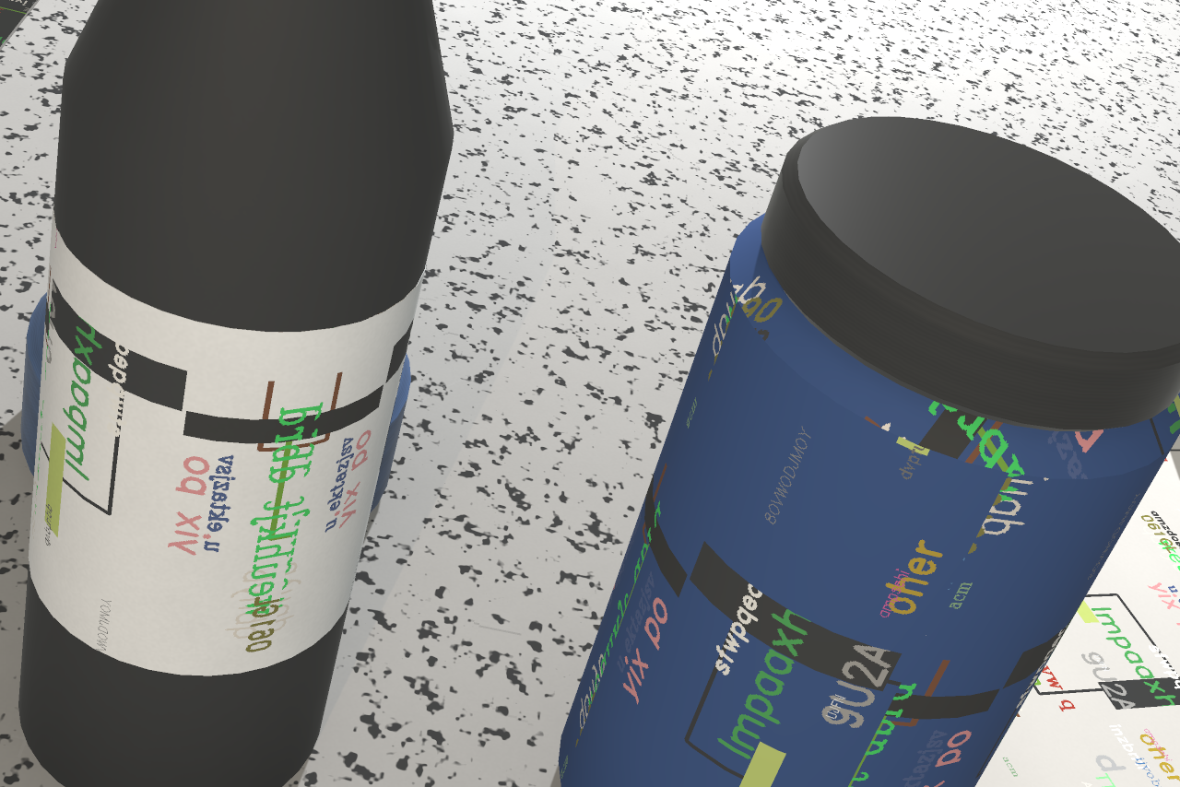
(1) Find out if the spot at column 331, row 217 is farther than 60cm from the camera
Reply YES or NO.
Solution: NO
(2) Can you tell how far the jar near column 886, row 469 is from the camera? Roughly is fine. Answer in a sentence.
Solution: The z-distance from the camera to the jar near column 886, row 469 is 25cm.
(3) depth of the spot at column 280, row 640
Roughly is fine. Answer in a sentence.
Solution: The estimated depth of the spot at column 280, row 640 from the camera is 29cm.
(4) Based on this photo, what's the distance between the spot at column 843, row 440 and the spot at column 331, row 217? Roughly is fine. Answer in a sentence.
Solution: The 3D distance between the spot at column 843, row 440 and the spot at column 331, row 217 comes to 8cm.
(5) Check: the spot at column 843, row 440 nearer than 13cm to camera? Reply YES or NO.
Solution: NO
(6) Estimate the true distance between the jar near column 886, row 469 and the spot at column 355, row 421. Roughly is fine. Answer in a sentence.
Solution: The direct distance between the jar near column 886, row 469 and the spot at column 355, row 421 works out to 9cm.
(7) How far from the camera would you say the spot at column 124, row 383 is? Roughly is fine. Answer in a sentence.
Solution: From the viewpoint of this photo, the spot at column 124, row 383 is 26cm away.
